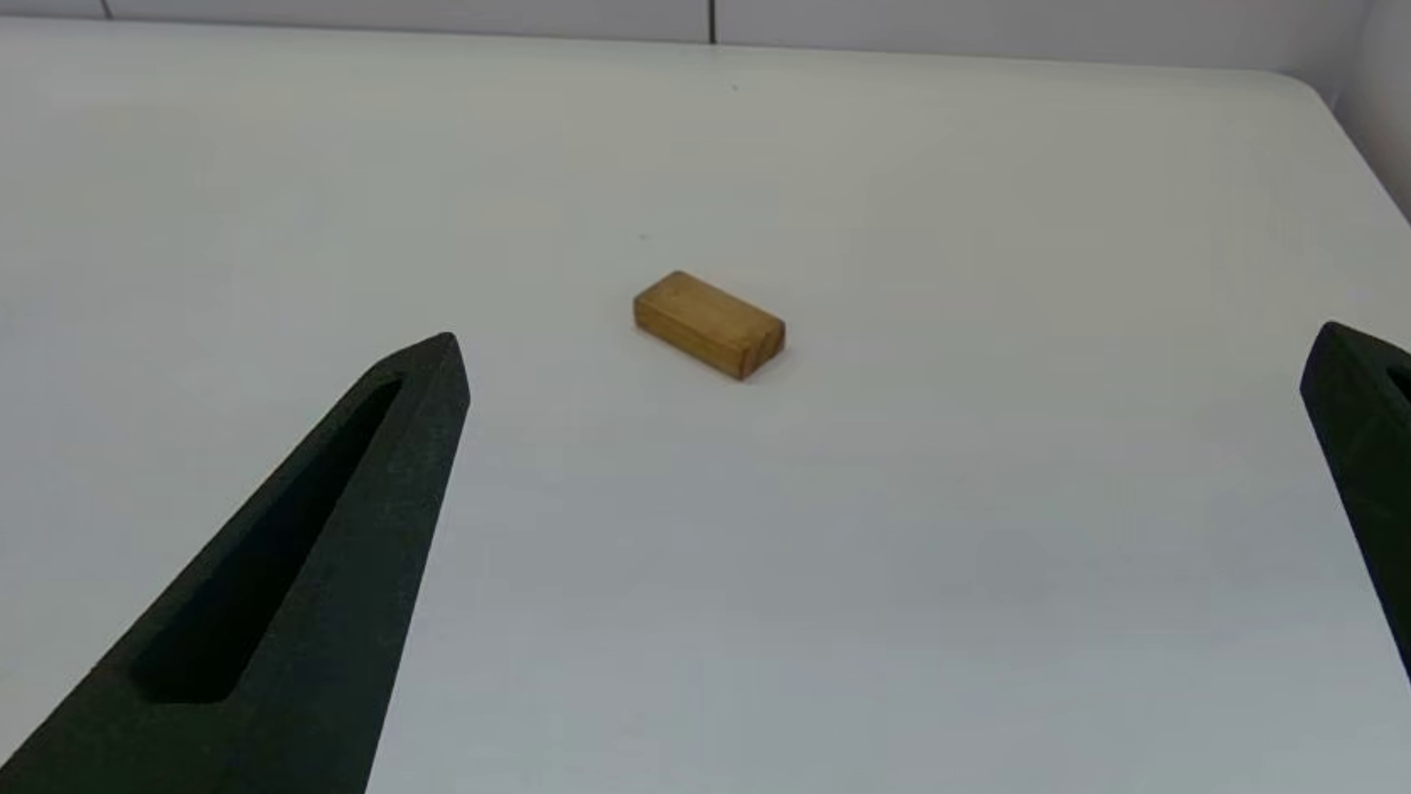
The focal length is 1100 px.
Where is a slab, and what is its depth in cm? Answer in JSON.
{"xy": [707, 326], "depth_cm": 43.4}
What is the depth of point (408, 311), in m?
0.470
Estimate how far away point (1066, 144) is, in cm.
59.7
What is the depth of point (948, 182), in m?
0.562
